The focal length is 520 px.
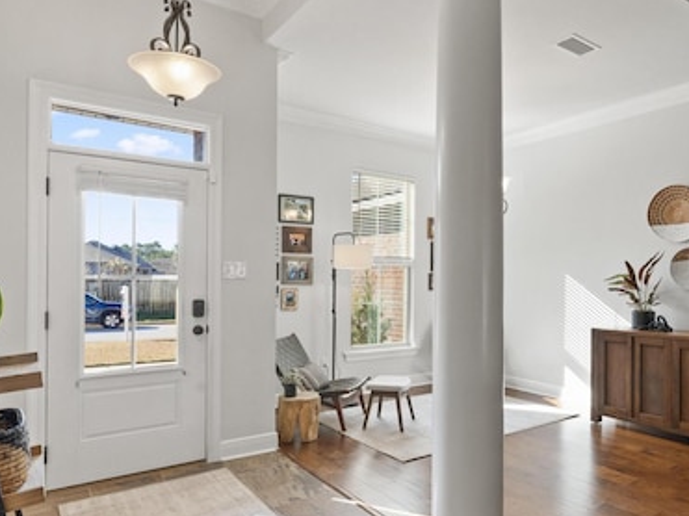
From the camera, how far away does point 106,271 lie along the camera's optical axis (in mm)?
3420

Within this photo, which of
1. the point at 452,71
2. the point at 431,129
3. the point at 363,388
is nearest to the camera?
the point at 452,71

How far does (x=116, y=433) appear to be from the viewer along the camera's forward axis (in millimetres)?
3401

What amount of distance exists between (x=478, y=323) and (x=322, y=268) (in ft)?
11.9

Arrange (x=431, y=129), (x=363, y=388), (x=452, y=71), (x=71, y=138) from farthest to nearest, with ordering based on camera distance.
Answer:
(x=431, y=129)
(x=363, y=388)
(x=71, y=138)
(x=452, y=71)

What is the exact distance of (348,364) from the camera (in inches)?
220

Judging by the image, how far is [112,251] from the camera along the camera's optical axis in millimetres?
3426

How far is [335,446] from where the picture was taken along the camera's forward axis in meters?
3.94

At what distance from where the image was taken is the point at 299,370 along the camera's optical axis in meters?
4.54

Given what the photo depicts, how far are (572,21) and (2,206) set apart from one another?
361cm

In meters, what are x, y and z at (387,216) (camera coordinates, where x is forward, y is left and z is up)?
(6.01, -0.53, 0.48)

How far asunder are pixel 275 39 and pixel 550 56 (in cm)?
204

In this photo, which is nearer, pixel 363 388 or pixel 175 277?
pixel 175 277

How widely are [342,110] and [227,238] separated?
2.26 m

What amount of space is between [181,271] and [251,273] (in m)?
0.47

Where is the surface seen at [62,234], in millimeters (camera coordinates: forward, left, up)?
(3303, 1640, 133)

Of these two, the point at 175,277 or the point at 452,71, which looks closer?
the point at 452,71

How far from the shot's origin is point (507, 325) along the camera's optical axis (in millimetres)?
5967

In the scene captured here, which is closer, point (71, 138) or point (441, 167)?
point (441, 167)

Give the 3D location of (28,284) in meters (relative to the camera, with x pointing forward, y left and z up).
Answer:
(3.18, 1.76, -0.16)

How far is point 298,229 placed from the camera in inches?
211

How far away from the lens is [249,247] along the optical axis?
3.79m

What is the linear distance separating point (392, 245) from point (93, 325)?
341 centimetres
